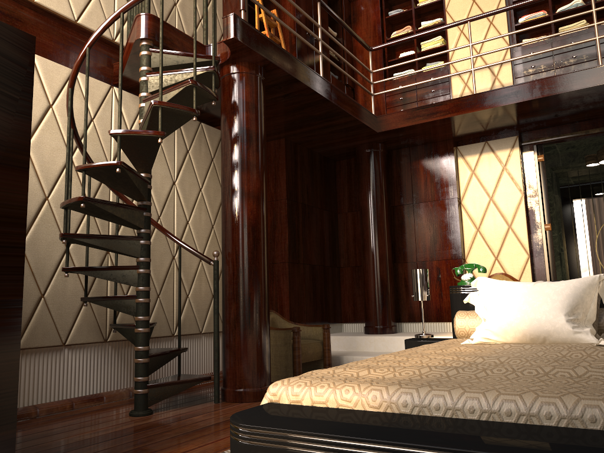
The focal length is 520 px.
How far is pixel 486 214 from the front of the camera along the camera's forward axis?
5.14 meters

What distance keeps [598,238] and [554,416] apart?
241 inches

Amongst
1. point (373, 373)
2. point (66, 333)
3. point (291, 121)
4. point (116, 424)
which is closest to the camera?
point (373, 373)

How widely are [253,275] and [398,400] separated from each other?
7.24ft

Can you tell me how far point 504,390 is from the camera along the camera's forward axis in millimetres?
1111

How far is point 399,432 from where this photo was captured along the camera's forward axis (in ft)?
3.23

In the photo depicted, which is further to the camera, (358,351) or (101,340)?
(358,351)

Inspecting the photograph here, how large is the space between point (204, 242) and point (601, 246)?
481cm

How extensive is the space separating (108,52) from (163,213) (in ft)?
4.04

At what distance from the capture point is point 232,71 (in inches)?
138

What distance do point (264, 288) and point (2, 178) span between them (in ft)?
6.20

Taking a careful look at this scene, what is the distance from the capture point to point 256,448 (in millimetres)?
1069

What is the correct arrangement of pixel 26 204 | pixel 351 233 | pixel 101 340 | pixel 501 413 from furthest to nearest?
1. pixel 351 233
2. pixel 101 340
3. pixel 26 204
4. pixel 501 413

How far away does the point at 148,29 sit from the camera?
3184 mm

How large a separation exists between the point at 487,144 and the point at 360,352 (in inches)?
94.9

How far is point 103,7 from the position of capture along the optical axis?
369 cm

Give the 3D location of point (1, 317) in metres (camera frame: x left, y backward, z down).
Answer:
(0.96, -1.66, 0.29)

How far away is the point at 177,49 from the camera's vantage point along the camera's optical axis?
336 centimetres

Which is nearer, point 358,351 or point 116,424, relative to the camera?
point 116,424

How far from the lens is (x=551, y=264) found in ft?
16.2

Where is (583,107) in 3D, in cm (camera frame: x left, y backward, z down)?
(-244, -454, -104)

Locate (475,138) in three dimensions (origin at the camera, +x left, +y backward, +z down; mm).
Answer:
(-1761, -5322, -891)

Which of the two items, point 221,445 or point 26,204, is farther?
point 221,445
